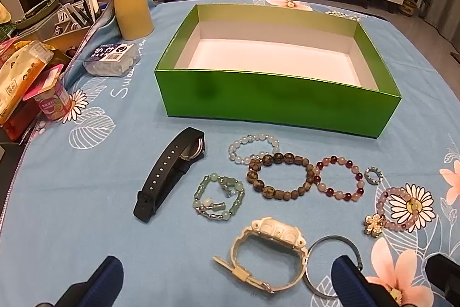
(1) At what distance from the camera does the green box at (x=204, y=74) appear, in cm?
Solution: Approximately 24.2cm.
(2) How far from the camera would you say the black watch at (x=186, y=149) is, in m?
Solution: That's 0.268m.
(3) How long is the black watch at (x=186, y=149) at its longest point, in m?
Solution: It comes to about 0.109m.
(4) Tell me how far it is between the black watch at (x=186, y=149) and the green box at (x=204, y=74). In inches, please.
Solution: Close to 3.2in.
